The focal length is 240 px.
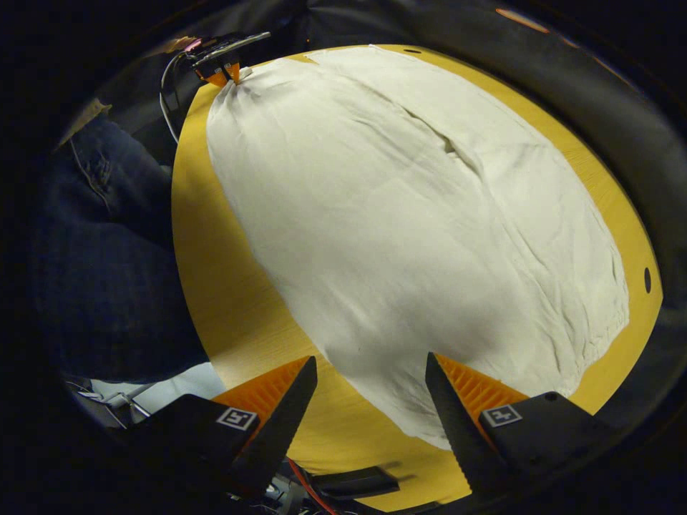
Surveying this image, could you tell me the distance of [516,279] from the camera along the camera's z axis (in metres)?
0.165

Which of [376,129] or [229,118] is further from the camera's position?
[229,118]

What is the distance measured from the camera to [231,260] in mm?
217

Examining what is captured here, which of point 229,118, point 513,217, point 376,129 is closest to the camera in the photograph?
point 513,217

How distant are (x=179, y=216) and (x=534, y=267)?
1.349 ft

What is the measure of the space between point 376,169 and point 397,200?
45 millimetres

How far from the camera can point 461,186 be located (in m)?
0.192

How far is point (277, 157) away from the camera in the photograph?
0.756 feet

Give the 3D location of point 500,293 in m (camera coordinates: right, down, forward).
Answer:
(0.137, 0.036, 0.166)

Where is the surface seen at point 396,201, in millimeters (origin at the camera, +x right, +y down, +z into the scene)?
(47, -58, 200)

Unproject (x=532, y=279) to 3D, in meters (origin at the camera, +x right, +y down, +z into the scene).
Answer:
(0.175, 0.022, 0.162)

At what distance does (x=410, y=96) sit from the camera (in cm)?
24.5

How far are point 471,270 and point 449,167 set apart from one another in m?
0.118

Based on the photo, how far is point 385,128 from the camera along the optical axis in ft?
0.740

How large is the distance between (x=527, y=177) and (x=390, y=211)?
0.188 meters

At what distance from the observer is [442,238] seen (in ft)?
0.604

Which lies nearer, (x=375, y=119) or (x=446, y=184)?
(x=446, y=184)

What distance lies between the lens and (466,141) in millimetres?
210

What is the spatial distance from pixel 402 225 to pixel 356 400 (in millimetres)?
184

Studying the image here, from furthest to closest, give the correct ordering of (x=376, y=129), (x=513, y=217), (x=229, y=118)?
1. (x=229, y=118)
2. (x=376, y=129)
3. (x=513, y=217)

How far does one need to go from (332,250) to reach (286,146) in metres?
0.155

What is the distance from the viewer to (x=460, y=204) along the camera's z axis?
0.622ft

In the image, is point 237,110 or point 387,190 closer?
point 387,190
